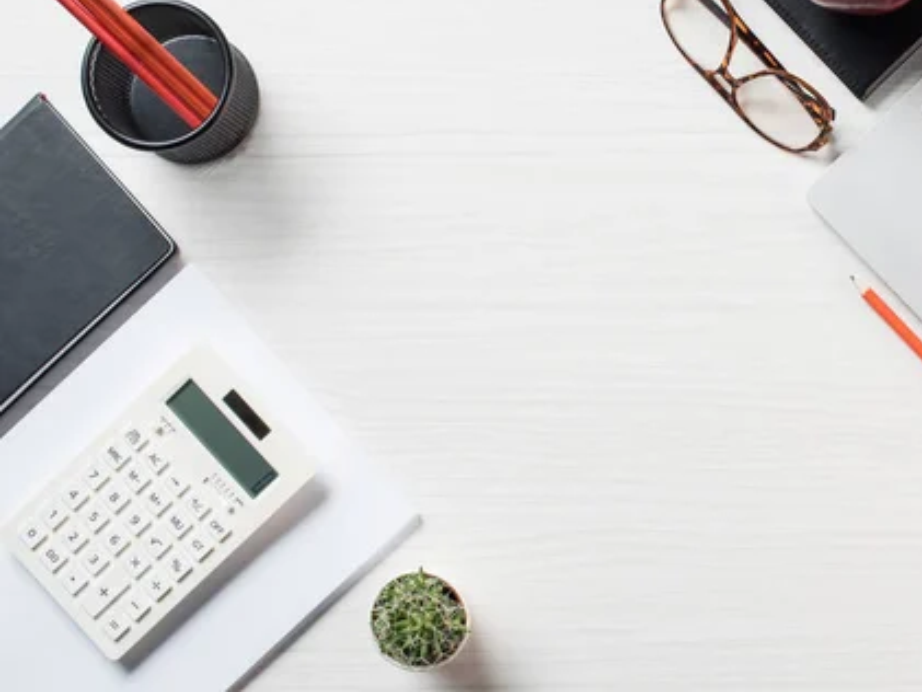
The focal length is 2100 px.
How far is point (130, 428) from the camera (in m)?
1.232
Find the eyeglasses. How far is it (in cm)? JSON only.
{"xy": [750, 93], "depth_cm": 127.2}
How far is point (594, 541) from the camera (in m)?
1.258
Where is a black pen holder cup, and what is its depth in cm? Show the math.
Position in the image: (150, 110)
Edges: (84, 71), (259, 104)
Apparent span = √((259 - 84)² + (104 - 71)²) = 178 px
Physical span ≈ 10.5 cm
Depth = focal length · physical span / apparent span = 2100 · 10.5 / 178 = 123.9 cm
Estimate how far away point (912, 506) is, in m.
1.256
